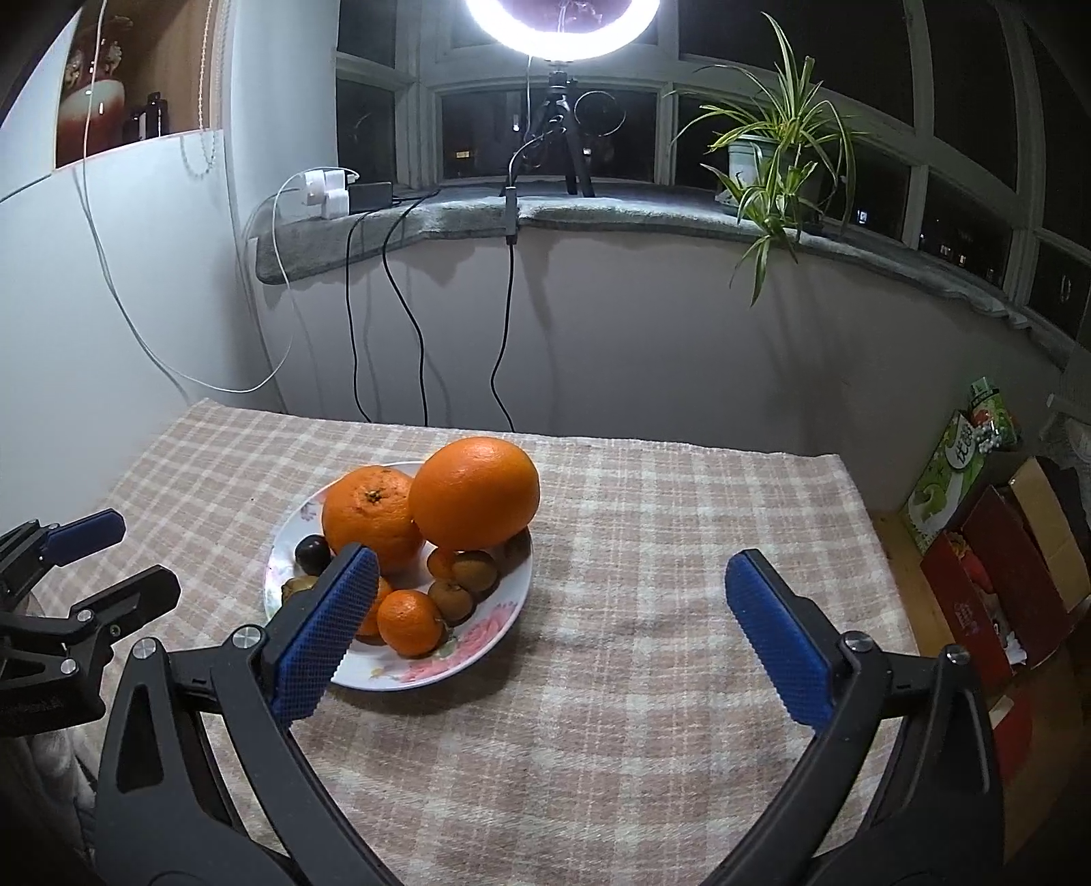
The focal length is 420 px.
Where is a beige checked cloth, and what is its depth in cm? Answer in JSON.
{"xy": [619, 743], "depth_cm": 16.9}
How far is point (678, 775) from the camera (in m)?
0.150
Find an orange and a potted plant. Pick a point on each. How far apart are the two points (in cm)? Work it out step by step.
Orange: pixel (475, 493), depth ≈ 21.7 cm
Potted plant: pixel (809, 133), depth ≈ 33.1 cm
Gap across the image ≈ 51.8 cm
Depth gap = 33.1 - 21.7 = 11.4 cm
Distance = √(gap across the image² + depth gap²) = √(51.8² + 11.4²) = 53.0 cm
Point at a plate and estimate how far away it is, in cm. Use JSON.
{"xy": [376, 668], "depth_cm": 18.2}
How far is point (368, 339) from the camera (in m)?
0.557
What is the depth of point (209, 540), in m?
0.264
